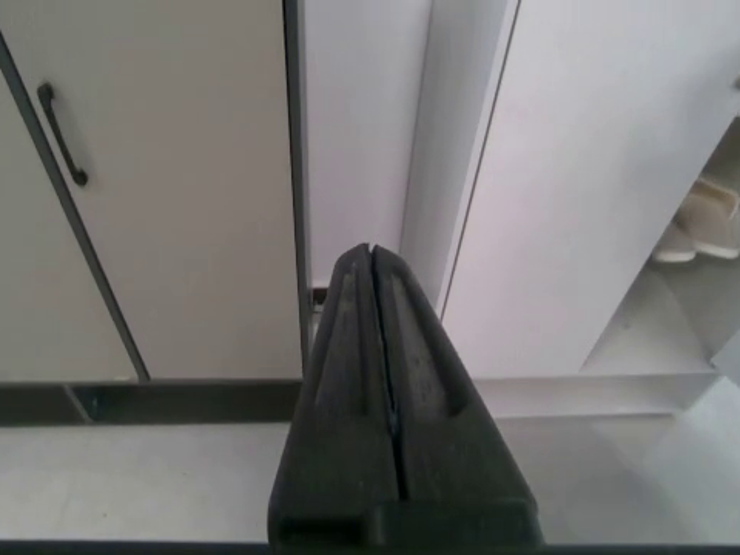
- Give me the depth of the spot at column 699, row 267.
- Approximately 97.5cm.
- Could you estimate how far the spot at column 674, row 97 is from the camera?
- Approximately 56.5cm.
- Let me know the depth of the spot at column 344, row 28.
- Approximately 73.8cm.
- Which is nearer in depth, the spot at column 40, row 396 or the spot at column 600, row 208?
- The spot at column 600, row 208.
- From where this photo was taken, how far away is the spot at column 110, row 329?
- Approximately 73.0cm.
